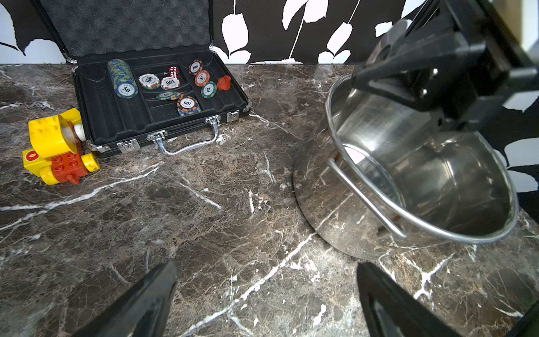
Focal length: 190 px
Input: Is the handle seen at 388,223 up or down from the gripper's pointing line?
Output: down
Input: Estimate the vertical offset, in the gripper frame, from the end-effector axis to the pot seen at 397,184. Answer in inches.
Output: down by 5.2
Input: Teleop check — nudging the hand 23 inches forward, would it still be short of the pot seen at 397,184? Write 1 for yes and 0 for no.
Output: 0
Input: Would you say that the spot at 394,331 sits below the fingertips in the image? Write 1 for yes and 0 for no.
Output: 1
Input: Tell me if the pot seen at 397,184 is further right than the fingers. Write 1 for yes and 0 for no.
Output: 1
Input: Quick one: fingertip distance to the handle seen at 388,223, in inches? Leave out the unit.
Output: 6.0
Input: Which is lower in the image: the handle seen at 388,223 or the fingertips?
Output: the fingertips
